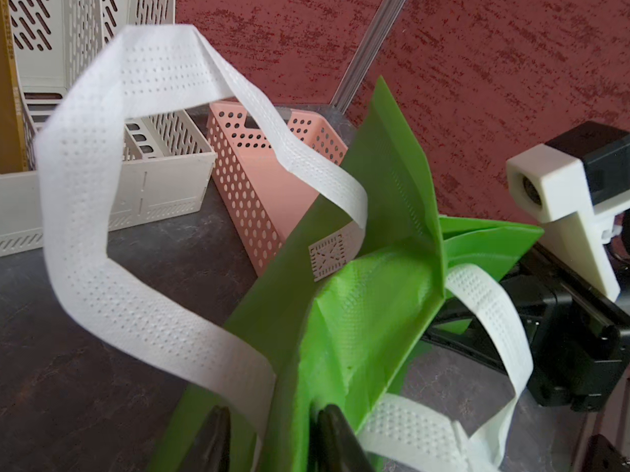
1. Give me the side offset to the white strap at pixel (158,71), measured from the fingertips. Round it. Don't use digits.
Three centimetres to the left
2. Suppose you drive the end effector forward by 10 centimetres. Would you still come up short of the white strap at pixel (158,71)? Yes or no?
No
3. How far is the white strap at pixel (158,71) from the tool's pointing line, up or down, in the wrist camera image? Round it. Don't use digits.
Eight centimetres up
